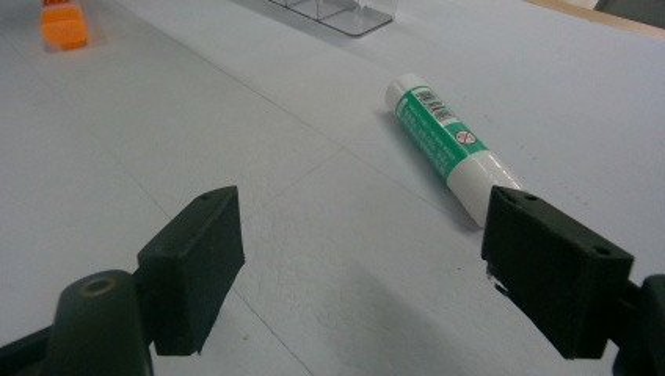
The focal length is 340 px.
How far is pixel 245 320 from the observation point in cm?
12.9

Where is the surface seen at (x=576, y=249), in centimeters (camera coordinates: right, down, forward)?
(4.7, 1.2, 6.6)

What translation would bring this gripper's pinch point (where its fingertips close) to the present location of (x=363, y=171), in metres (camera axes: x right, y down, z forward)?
(0.008, -0.015, 0.068)

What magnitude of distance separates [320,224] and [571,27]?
313 millimetres

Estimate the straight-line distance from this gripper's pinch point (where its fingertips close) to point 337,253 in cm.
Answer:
4.3

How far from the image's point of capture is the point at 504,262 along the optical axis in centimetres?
8.7

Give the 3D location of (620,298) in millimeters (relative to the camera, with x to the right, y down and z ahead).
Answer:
(55, 21, 64)

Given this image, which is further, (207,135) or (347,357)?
(207,135)

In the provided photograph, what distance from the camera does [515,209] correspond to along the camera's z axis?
8.3cm

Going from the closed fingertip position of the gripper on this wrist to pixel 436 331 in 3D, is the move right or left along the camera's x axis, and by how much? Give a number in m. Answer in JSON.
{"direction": "right", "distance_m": 0.031}

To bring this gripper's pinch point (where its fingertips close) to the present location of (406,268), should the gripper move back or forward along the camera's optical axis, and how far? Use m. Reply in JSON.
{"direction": "forward", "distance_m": 0.032}

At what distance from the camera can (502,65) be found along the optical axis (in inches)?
10.19

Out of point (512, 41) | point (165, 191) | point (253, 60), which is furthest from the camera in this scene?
point (512, 41)

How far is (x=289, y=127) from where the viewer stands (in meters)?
0.203

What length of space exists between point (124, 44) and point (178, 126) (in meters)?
0.118

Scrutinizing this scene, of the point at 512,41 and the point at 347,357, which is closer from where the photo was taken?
the point at 347,357

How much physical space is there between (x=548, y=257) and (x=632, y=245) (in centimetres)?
12.5

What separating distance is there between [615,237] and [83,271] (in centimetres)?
23.6

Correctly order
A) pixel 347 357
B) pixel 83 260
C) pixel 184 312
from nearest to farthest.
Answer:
pixel 184 312 < pixel 347 357 < pixel 83 260

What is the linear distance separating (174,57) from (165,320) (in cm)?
23.6

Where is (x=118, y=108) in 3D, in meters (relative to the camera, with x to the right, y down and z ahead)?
(-0.132, -0.049, 0.209)

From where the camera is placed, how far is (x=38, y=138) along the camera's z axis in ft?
0.623

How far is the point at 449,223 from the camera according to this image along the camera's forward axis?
16.1 cm

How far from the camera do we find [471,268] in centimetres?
14.6

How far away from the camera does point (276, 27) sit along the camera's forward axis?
288 mm

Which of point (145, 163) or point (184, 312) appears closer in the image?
point (184, 312)

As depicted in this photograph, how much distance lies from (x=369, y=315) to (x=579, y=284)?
80 mm
